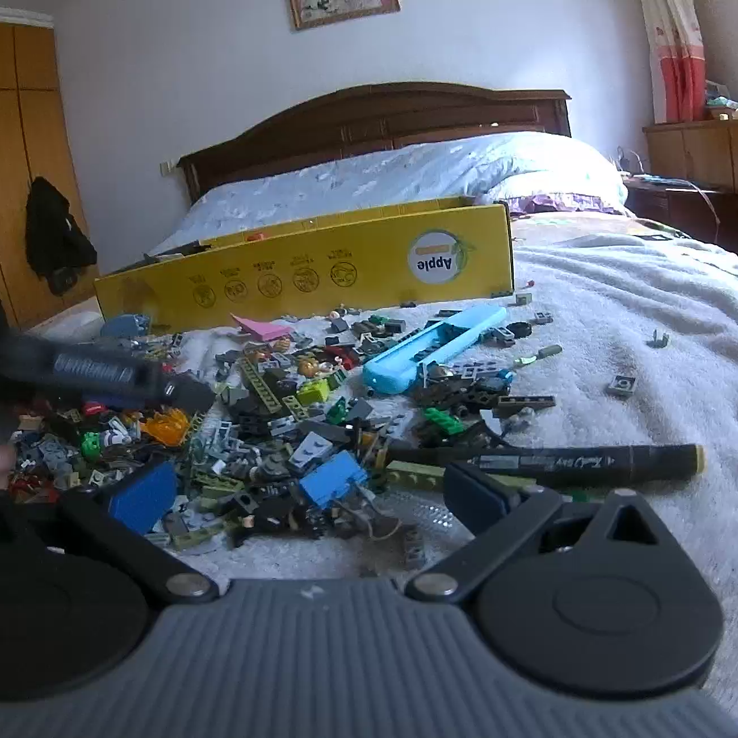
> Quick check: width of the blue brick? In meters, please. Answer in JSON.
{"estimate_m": 0.017}
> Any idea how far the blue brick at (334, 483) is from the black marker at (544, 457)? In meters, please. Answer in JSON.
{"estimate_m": 0.089}
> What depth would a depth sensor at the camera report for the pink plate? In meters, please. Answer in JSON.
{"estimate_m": 0.397}
